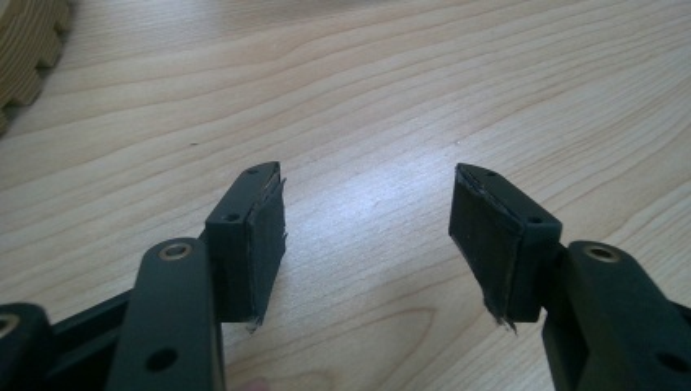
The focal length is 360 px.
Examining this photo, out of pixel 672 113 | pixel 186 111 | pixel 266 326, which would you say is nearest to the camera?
pixel 266 326

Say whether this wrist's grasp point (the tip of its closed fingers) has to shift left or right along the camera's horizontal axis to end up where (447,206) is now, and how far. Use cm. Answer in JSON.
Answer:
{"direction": "right", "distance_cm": 3.0}

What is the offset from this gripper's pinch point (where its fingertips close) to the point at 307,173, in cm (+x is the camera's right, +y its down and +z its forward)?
(-2.4, -1.0, 2.2)

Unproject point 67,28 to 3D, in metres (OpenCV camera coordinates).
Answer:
(-0.112, -0.068, 0.142)

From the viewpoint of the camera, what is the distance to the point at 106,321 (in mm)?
65

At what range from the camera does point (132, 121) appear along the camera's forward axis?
13.0 centimetres

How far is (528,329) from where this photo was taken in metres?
0.123

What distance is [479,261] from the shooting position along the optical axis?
90mm

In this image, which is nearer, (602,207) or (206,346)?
(206,346)

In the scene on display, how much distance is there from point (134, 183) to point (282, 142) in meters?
0.053

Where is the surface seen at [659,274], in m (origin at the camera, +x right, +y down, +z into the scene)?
(0.128, 0.032, 0.143)

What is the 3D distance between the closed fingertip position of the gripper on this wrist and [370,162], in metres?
0.034

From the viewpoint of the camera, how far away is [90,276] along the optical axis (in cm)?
10.5

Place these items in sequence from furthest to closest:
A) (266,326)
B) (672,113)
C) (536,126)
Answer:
(672,113), (536,126), (266,326)

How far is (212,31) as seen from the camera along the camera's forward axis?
6.17 inches

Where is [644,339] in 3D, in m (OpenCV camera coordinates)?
(0.043, 0.021, 0.051)

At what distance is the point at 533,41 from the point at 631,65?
6.3 centimetres

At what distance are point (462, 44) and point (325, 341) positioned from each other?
0.161 m

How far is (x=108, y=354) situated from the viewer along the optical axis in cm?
6.1

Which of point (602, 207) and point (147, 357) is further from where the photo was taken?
point (602, 207)

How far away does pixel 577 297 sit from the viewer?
0.208ft

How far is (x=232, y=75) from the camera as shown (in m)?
0.148

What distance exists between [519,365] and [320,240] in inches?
3.09

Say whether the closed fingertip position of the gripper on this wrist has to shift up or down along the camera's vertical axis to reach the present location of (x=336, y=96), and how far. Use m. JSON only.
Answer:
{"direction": "up", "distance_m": 0.045}

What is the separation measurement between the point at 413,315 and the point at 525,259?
0.053m

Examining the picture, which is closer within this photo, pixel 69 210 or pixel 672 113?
pixel 69 210

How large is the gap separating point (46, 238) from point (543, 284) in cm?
13.8
